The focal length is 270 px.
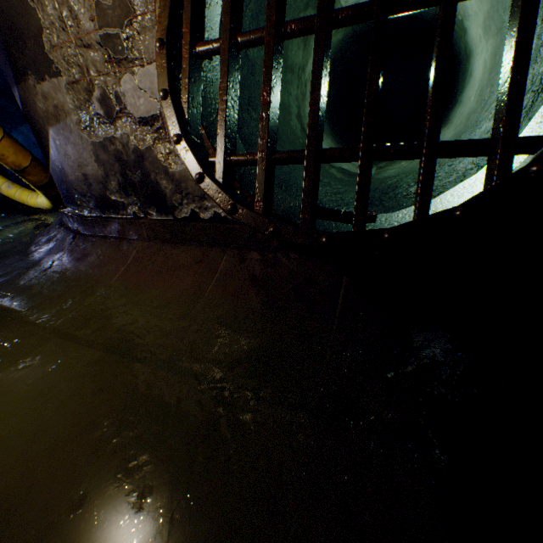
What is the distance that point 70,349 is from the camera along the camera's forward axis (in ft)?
7.93

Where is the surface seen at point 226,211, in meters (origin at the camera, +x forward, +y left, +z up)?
(1.72, 0.28, 0.38)

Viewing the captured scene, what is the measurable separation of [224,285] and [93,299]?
4.72ft

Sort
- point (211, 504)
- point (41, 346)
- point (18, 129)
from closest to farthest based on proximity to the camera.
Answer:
point (211, 504)
point (41, 346)
point (18, 129)

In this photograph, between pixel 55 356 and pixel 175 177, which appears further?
pixel 175 177

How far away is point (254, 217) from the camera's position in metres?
1.65

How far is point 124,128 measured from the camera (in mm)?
2947

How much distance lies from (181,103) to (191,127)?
0.16 metres

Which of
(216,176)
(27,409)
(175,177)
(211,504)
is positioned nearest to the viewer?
(211,504)

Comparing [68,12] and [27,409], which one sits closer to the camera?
[27,409]

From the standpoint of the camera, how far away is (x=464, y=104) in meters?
4.32

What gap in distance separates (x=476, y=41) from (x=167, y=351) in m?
5.84

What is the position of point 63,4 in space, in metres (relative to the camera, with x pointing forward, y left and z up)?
(2.52, 1.93, 2.47)

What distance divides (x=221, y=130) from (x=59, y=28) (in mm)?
2457

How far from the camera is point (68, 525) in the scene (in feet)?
4.25

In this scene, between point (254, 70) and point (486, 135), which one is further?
point (254, 70)

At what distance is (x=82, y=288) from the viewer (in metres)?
3.05

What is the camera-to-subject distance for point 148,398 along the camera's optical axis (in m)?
1.90

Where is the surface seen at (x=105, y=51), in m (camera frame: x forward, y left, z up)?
(2.60, 1.59, 2.11)

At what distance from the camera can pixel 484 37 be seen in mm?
3641

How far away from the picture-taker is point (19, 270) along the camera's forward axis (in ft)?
12.2

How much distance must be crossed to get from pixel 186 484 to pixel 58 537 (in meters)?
0.58

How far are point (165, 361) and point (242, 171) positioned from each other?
1.76 m
